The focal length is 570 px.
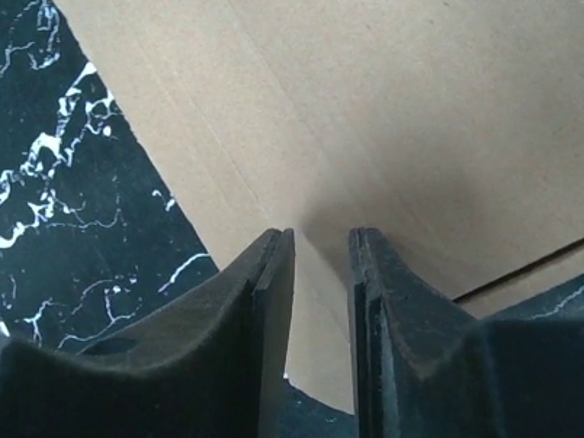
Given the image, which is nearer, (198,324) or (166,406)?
(166,406)

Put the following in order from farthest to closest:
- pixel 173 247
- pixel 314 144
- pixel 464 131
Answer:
pixel 173 247 → pixel 314 144 → pixel 464 131

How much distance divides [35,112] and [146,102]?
0.120m

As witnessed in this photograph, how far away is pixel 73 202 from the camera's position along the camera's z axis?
0.272 meters

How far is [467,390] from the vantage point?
0.044 metres

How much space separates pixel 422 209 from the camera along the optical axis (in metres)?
0.140

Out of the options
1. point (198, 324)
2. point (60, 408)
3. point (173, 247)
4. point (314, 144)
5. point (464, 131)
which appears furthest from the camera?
point (173, 247)

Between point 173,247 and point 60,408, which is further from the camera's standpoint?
point 173,247

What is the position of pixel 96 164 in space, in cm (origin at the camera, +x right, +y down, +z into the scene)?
(-8.4, -2.4, 25.6)

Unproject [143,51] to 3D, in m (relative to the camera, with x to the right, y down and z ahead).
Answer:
(-0.044, -0.050, 0.171)

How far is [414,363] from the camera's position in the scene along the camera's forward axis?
0.063 metres

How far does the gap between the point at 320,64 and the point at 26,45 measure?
6.89 inches

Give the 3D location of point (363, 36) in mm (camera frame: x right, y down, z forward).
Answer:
(18, -45, 136)

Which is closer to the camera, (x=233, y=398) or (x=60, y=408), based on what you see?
(x=60, y=408)

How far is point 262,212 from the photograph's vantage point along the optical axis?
0.542ft

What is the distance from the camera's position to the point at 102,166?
25.3 cm

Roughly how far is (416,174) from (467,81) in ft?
0.084

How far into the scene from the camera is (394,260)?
114mm

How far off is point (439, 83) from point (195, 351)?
0.087 m

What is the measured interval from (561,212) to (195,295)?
0.083 metres

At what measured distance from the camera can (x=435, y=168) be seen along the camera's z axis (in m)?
0.136

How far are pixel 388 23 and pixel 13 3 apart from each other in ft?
0.651

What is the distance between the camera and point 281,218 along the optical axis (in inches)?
6.40
